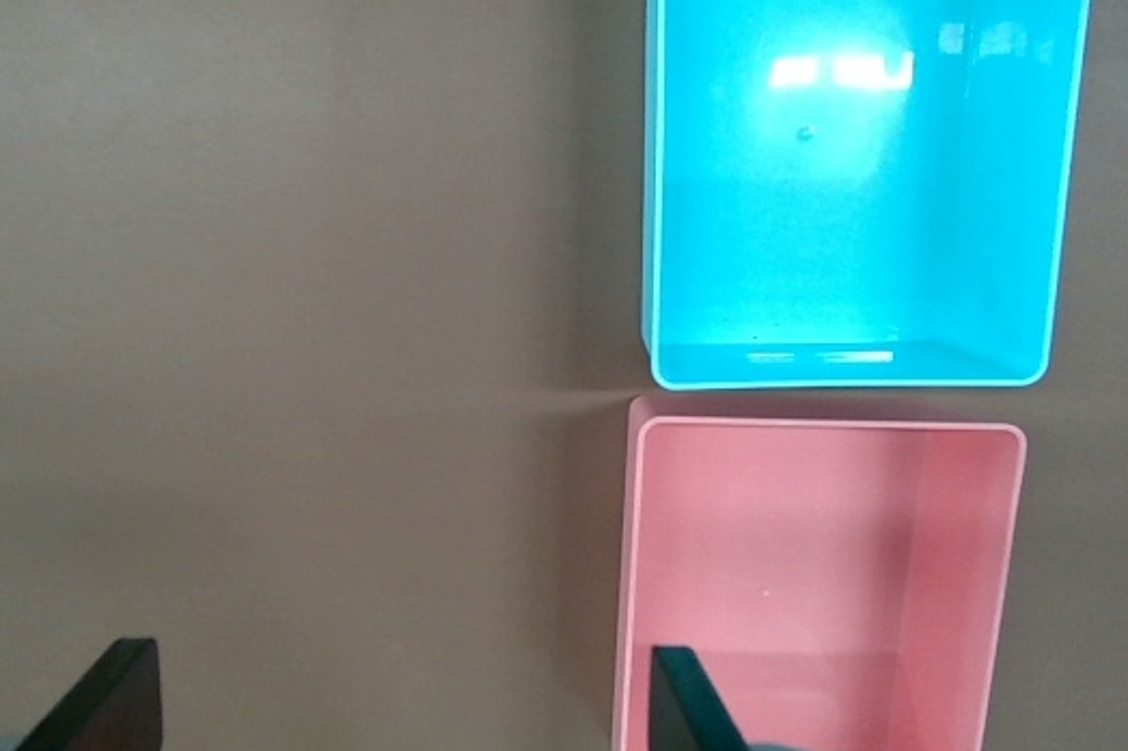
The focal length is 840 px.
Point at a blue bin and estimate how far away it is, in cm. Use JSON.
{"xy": [872, 1], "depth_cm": 55.9}
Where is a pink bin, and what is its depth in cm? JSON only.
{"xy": [822, 555], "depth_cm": 63.2}
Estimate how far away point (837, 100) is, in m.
0.572
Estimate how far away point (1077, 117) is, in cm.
56.3
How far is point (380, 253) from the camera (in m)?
0.606
